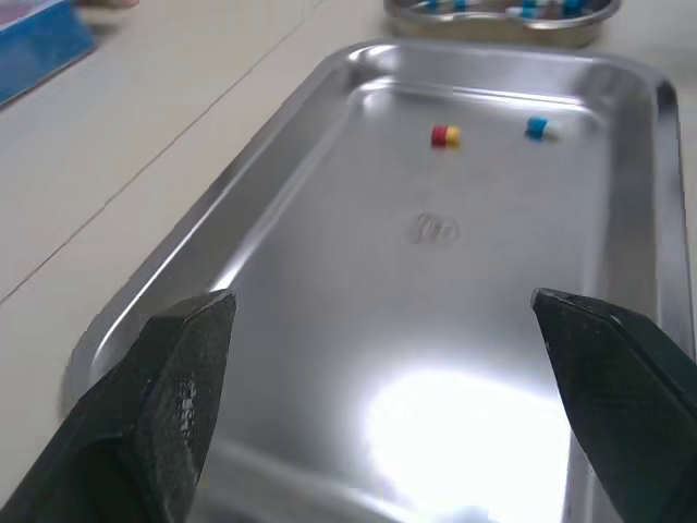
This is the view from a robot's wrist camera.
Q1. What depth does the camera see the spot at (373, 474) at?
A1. I'd estimate 150 mm.

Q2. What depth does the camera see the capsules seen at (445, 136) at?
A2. I'd estimate 260 mm.

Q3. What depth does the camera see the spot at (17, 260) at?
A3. I'd estimate 243 mm.

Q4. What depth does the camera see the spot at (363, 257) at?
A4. I'd estimate 214 mm.

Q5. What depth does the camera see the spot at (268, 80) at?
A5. I'd estimate 336 mm.

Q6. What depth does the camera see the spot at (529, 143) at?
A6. I'd estimate 255 mm.

